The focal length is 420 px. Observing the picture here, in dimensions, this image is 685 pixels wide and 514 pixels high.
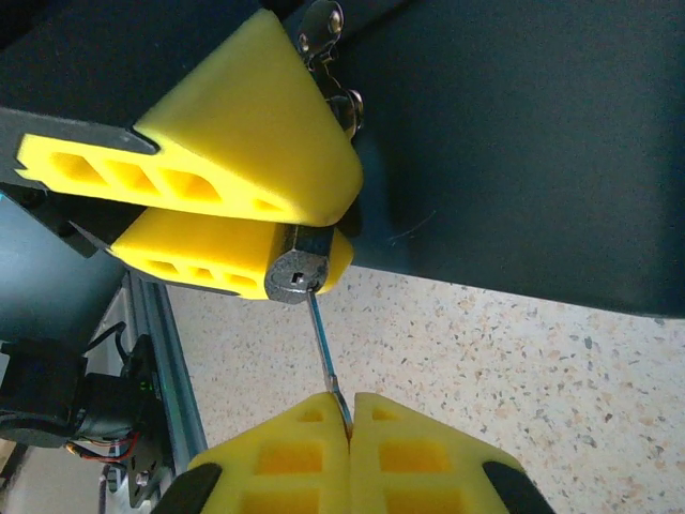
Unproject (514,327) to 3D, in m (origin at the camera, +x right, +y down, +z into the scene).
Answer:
(0.081, 0.031, 0.200)

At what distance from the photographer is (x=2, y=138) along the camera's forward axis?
0.074 meters

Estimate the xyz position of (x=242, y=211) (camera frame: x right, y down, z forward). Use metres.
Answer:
(-0.020, -0.010, 0.081)

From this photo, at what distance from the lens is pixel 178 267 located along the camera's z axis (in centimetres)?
11.6

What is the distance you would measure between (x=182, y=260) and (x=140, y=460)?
0.404 m

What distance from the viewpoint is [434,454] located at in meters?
0.071

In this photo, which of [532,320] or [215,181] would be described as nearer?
[215,181]

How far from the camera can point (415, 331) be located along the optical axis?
0.240 metres

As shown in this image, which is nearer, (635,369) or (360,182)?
(360,182)

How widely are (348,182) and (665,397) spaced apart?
14.9cm

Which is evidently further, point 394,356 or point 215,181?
point 394,356

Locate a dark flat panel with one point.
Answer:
[514,139]

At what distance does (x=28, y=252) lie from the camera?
0.628m

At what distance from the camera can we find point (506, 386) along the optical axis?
19.3 centimetres

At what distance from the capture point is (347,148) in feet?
0.277

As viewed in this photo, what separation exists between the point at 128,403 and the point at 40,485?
1.399 ft

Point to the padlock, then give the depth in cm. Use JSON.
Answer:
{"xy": [297, 274], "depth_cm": 9.2}

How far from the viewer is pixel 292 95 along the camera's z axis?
78mm

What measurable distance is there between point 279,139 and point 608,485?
17.1 centimetres

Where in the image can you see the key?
(324, 353)
